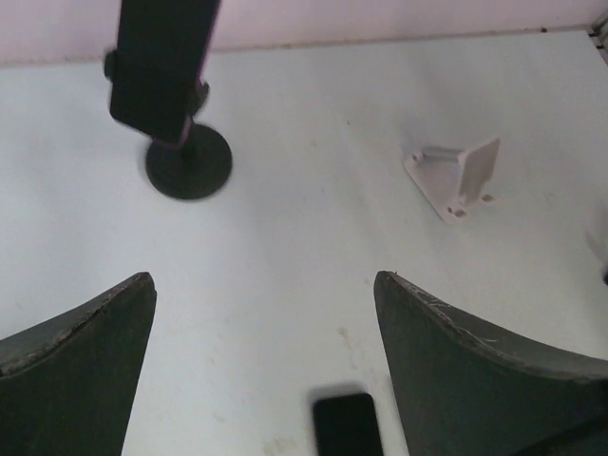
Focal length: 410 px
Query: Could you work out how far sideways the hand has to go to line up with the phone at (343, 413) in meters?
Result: right: 0.087
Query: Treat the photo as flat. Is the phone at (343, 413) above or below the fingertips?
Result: below
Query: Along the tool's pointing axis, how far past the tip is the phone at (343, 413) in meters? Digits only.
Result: 0.046
